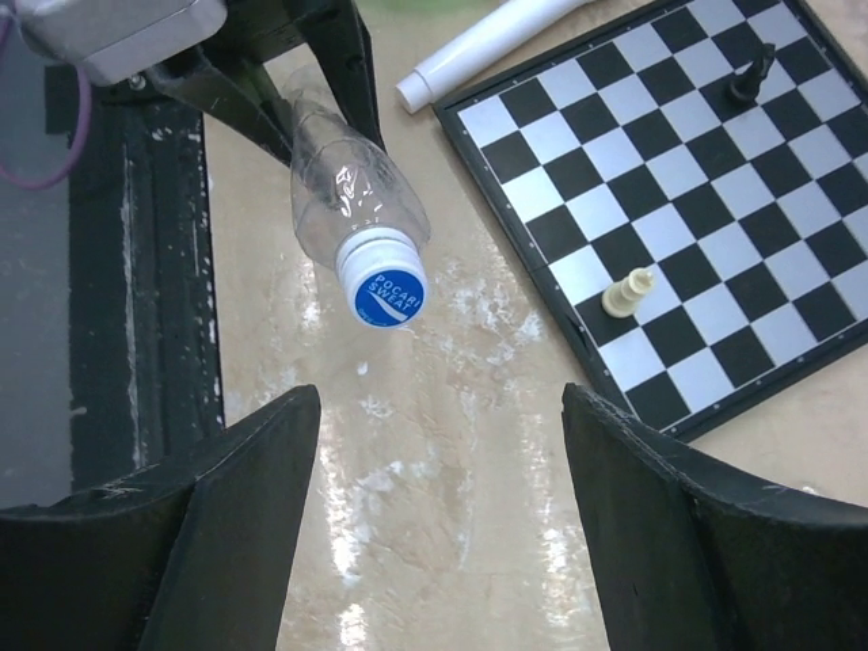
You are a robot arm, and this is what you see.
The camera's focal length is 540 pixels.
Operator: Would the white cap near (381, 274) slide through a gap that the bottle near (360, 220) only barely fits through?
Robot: yes
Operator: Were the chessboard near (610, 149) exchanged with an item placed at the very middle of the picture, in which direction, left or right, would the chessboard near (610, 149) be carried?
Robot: left
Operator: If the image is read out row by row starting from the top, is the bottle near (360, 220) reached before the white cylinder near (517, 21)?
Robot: no
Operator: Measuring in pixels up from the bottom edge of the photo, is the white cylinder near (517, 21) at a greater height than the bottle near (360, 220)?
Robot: yes
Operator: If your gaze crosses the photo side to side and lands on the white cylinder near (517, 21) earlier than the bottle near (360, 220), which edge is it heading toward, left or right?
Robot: left
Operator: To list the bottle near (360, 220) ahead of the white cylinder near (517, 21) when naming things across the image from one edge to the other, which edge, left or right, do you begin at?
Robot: left
